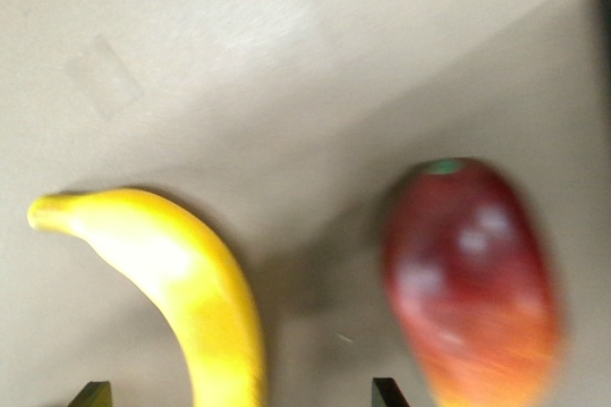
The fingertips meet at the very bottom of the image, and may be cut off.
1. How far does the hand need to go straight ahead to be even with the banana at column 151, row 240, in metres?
Projected onto the approach axis, the distance from the fingertips to the banana at column 151, row 240 comes to 0.021 m.
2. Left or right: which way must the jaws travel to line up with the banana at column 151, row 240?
Relative to my fingers, the banana at column 151, row 240 is on my left.
